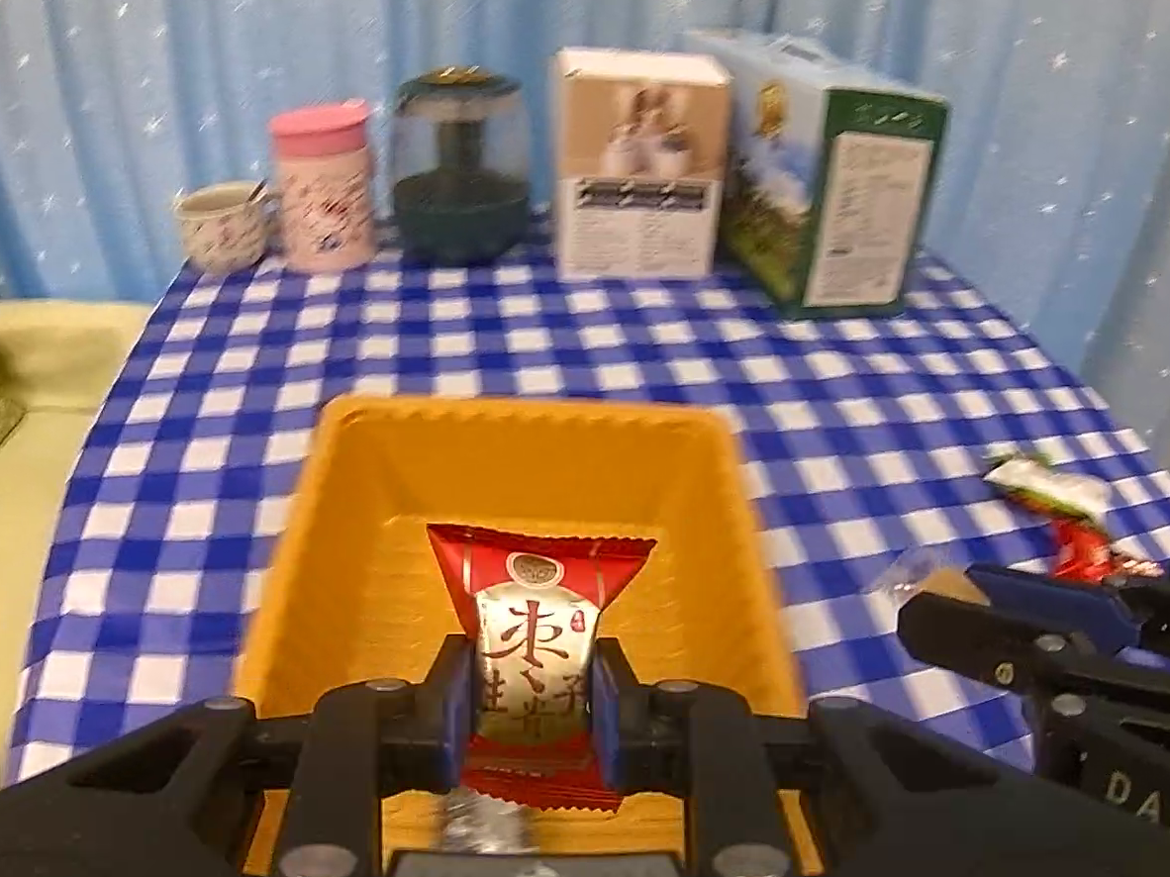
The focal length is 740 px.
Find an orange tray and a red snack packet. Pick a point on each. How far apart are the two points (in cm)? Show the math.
Orange tray: at (354, 604), depth ≈ 35.6 cm
Red snack packet: at (531, 599), depth ≈ 15.1 cm
Gap in the image plane ≈ 9.7 cm
Depth gap = 35.6 − 15.1 = 20.5 cm
Distance = √(gap in the image plane² + depth gap²) = √(9.7² + 20.5²) = 22.7 cm
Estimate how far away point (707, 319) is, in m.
0.582
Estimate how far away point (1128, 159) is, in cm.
73.2
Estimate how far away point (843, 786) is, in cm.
7.6
